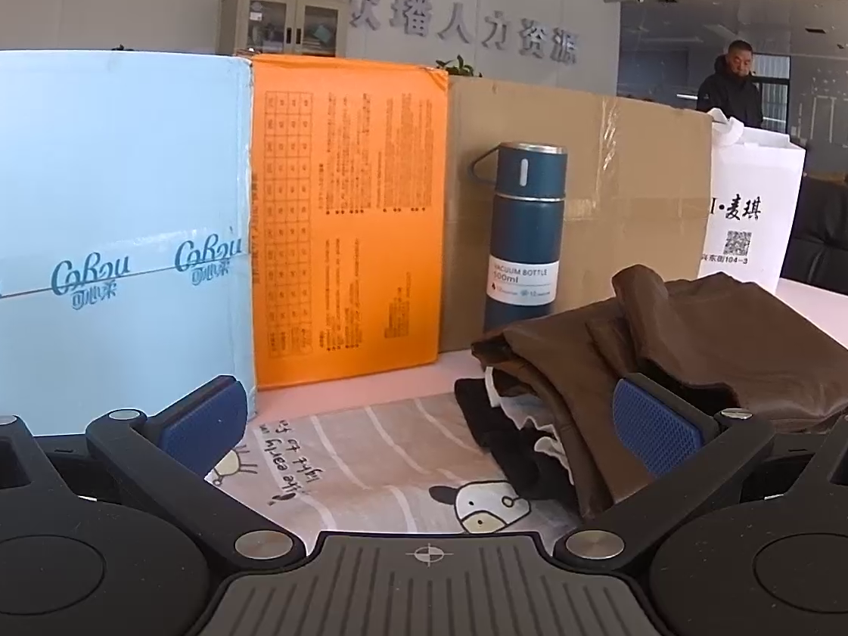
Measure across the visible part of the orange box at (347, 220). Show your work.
Actual size ≈ 28.1 cm
Opposite edges: (345, 376), (350, 60)
Apparent size = √((350 − 345)² + (376 − 60)²) = 316 px
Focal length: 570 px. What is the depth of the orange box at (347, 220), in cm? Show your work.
Depth = focal length × actual size ÷ apparent size = 570 × 28.1 ÷ 316 = 50.7 cm
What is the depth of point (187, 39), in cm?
350.3
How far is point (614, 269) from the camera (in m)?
0.649
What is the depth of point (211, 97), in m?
0.345
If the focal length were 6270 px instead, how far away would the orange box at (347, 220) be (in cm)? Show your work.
Depth = focal length × actual size ÷ apparent size = 6270 × 28.1 ÷ 316 = 557.6 cm
